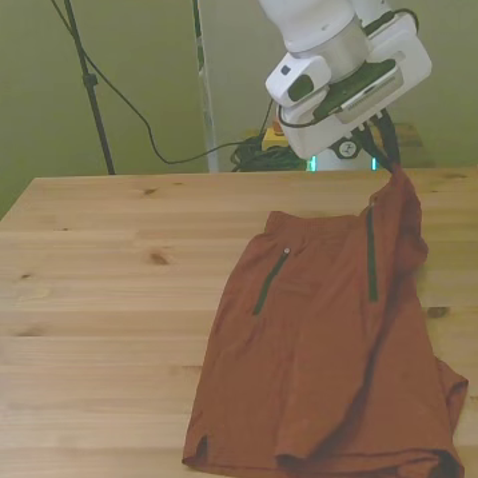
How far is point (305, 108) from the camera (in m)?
0.623
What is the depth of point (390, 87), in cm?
64.0
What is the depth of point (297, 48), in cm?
58.3
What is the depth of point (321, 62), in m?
0.579
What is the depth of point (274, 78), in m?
0.627
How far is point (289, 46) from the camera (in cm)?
59.1
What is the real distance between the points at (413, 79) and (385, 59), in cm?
4.7
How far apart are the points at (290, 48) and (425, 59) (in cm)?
17.0
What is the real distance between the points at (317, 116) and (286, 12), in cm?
13.1
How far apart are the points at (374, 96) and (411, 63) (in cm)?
5.8
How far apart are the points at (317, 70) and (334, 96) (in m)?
0.055
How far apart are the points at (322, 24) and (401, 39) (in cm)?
11.2
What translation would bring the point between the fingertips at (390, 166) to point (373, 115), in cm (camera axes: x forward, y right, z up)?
-5.6, -3.5, 5.9
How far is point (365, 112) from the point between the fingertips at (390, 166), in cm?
10.2
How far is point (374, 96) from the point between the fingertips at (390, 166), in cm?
11.5
